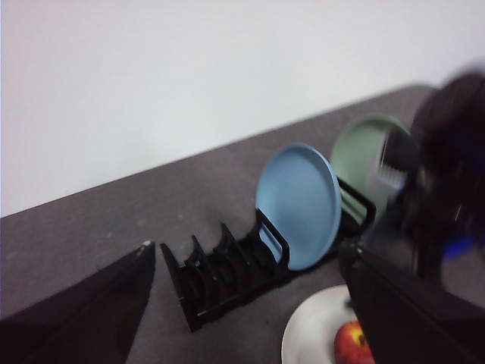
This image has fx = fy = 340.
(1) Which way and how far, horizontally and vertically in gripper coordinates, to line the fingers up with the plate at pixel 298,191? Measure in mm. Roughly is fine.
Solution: 84 right and 142 down
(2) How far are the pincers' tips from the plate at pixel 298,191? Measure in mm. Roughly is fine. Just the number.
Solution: 447
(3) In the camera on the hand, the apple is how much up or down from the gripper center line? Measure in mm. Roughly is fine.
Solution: 243 down
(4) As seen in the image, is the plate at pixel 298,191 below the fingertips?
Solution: no
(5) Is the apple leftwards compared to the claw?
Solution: no
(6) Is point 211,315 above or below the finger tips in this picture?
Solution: below
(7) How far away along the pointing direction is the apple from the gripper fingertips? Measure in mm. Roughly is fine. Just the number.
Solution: 190
